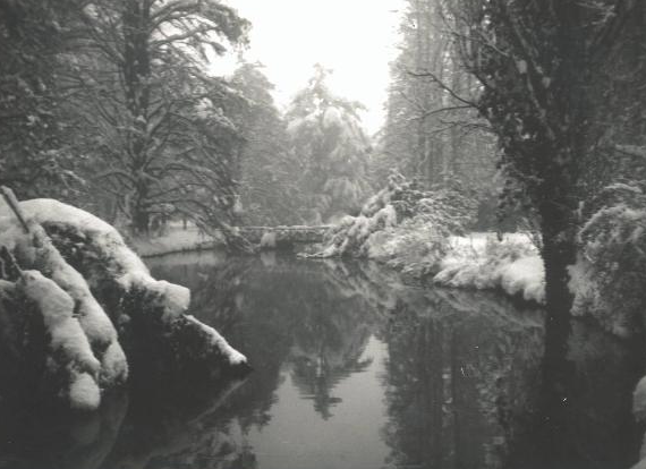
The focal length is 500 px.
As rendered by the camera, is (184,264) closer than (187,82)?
No

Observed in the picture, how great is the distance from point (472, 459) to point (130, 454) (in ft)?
10.5

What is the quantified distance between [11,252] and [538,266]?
11.0 m

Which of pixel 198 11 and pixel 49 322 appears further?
pixel 198 11

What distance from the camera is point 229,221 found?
51.6ft

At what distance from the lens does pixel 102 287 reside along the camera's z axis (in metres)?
6.43

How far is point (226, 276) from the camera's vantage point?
1817 cm

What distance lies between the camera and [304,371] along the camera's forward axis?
7.41 meters

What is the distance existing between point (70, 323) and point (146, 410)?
130 centimetres

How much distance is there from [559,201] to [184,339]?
21.0ft

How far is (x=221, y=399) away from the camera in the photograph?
6072 mm

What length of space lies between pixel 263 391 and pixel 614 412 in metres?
4.10

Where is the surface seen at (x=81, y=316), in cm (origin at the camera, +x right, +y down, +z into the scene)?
(-273, 93, 568)

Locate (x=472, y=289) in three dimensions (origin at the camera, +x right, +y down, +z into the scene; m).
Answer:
(4.28, 1.58, 14.34)

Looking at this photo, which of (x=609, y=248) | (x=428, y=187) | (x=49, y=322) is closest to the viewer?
(x=49, y=322)

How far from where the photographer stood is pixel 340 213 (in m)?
44.2

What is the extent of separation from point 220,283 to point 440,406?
1140 centimetres

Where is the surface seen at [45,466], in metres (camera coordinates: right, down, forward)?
(-2.45, 2.05, 4.46)

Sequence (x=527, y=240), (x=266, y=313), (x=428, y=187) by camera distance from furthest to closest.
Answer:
(x=428, y=187), (x=527, y=240), (x=266, y=313)

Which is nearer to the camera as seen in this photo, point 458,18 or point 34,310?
point 34,310

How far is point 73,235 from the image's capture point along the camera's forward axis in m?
6.51

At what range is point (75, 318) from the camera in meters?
5.43

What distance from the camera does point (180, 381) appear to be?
6.55 metres
